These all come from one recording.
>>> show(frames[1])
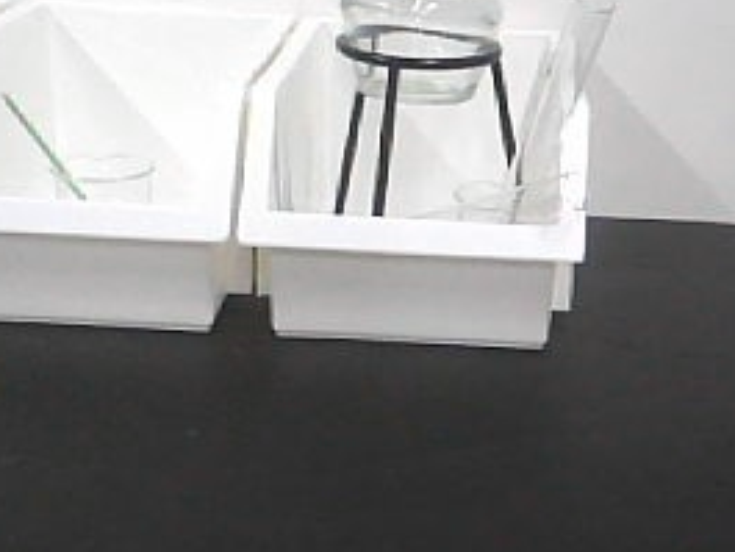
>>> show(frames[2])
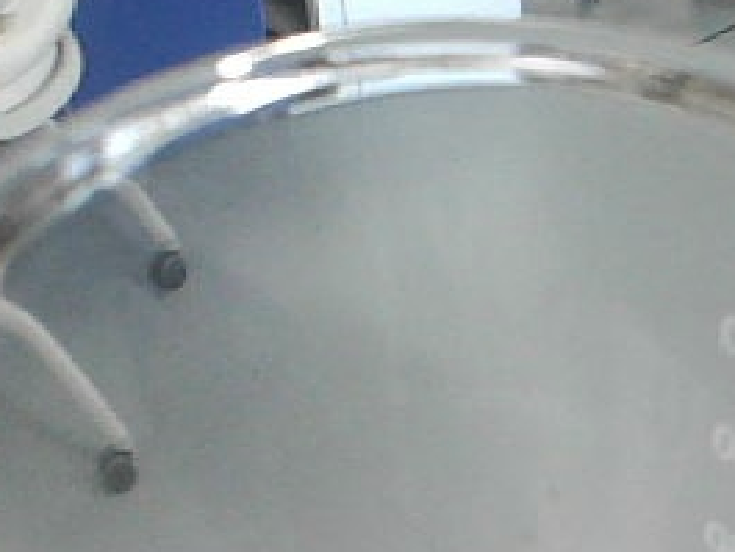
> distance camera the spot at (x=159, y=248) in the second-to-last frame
64.8 cm
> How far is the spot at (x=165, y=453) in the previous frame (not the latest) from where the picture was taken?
55.3 cm
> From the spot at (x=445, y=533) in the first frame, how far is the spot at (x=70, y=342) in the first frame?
23.3 cm
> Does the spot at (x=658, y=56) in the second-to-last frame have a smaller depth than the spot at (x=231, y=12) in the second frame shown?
Yes
